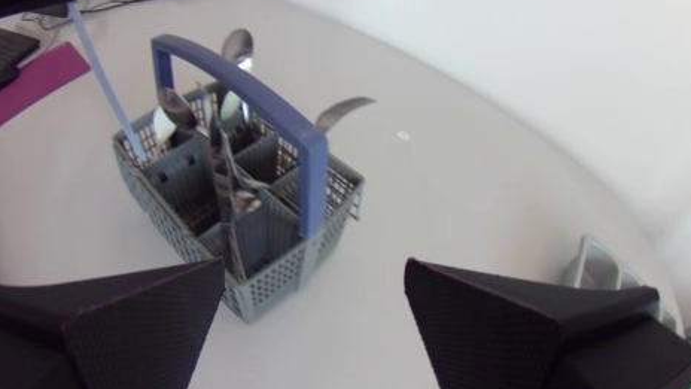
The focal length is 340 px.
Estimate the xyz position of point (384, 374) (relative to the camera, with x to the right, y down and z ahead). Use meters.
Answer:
(0.043, 0.184, 0.310)

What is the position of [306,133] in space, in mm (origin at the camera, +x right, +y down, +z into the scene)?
(-23, -36, 198)

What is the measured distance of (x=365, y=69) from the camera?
2.158ft

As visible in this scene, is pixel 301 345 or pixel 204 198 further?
pixel 204 198

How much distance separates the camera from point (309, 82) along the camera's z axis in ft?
1.95

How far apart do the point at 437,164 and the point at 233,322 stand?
0.37 meters

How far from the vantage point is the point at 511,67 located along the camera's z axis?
61.3 centimetres

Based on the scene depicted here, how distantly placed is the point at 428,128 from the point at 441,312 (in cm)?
51.9

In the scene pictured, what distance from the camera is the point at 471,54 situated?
0.65m

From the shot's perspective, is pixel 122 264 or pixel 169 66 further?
pixel 122 264

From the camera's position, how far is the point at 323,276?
14.46 inches

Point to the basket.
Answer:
(246,248)

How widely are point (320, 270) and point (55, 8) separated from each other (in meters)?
0.97

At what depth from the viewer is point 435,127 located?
0.57 m

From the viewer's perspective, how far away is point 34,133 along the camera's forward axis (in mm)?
404

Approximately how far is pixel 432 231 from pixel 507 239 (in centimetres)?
12.1

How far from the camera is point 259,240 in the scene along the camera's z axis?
0.31 metres

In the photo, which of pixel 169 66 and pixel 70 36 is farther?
pixel 70 36
